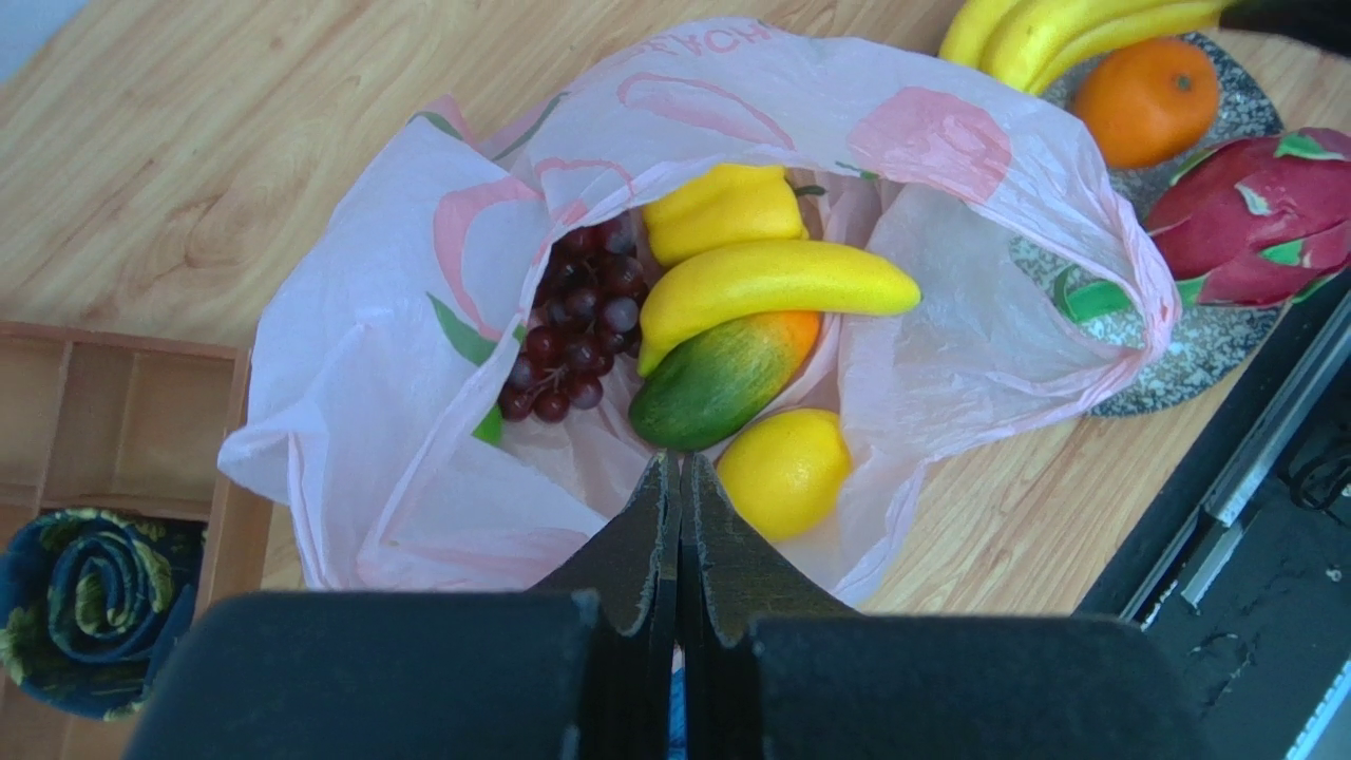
(1) Please, the length of the green-orange mango near 722,380? Measure in millimeters.
Solution: ~110 millimetres
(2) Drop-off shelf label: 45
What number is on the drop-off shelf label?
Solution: The drop-off shelf label is 45.
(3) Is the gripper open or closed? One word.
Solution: Closed
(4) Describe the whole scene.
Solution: A pale pink and white plastic bag lies open on a wood-grain surface, with grapes, a yellow pepper, a banana, a mango and a lemon inside. To the right, a speckled grey plate holds an orange and a dragon fruit, with more bananas beside them. A wooden compartment tray with a rolled dark patterned cloth is on the left, and a dark gripper reaches in from the bottom.
(5) Judging by the image, how wide do you think the green-orange mango near 722,380 is? Measure in millimeters.
Solution: ~54 millimetres
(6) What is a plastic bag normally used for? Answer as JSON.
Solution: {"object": "plastic bag", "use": "carrying groceries or other items"}
